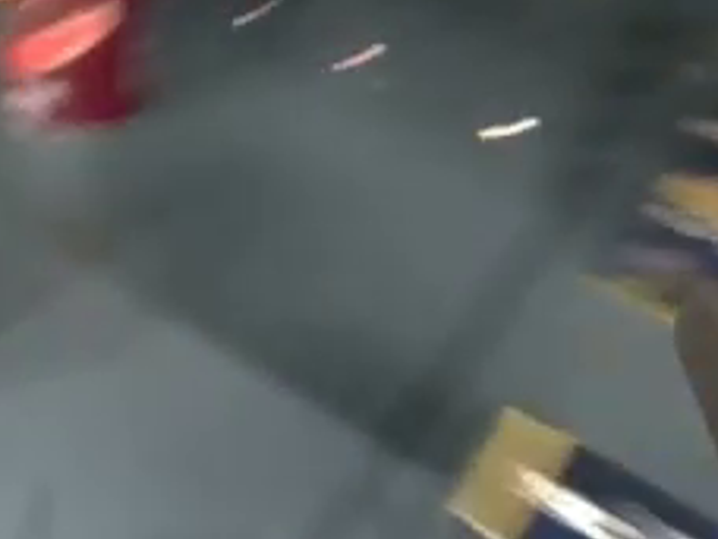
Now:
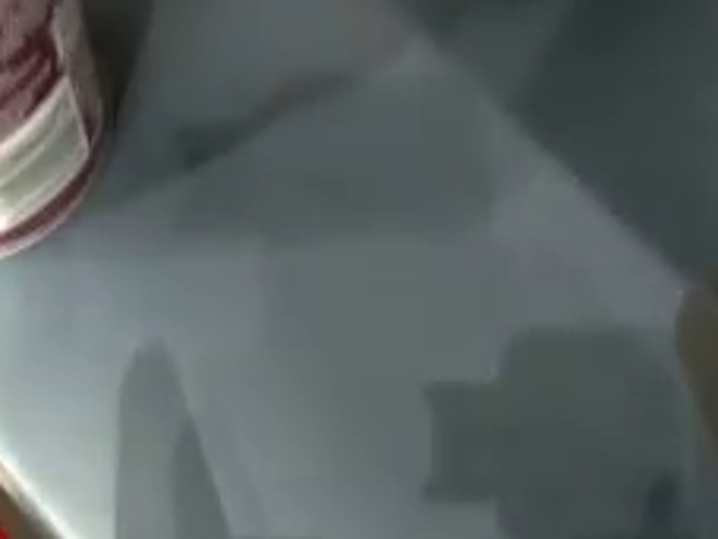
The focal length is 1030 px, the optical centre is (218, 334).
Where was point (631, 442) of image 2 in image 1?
[253, 472]
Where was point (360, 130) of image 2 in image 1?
[66, 325]
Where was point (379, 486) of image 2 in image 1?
[99, 520]
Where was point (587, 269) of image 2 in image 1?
[214, 382]
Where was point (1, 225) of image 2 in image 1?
out of view
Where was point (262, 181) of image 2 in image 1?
[7, 360]
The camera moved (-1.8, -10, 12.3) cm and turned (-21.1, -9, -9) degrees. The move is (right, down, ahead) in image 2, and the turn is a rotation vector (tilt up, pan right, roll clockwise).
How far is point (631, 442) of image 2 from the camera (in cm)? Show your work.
Match in image 1: (253, 472)
Lens distortion: small
Without the rotation = (253, 472) rotated by (21.1, 9, 9) degrees = (428, 104)
Shift in y = 104 − 442 = -338 px
Pixels from centre = 104 − 334 = -230 px
Depth = (focal length × move down − pixels from centre × move ahead) ÷ shift = (1030 × (-10) − (-230) × 12.3) ÷ (-338) = (-10300 − (-2829)) ÷ (-338) = -7471 ÷ (-338) = 22.1 cm
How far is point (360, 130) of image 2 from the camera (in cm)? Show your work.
Match in image 1: (66, 325)
Lens distortion: small
Without the rotation = (66, 325) rotated by (21.1, 9, 9) degrees = (260, -84)
Shift in y = -84 − 130 = -214 px
Pixels from centre = -84 − 334 = -418 px
Depth = (focal length × move down − pixels from centre × move ahead) ÷ shift = (1030 × (-10) − (-418) × 12.3) ÷ (-214) = (-10300 − (-5141.4)) ÷ (-214) = -5158.6 ÷ (-214) = 24.1 cm
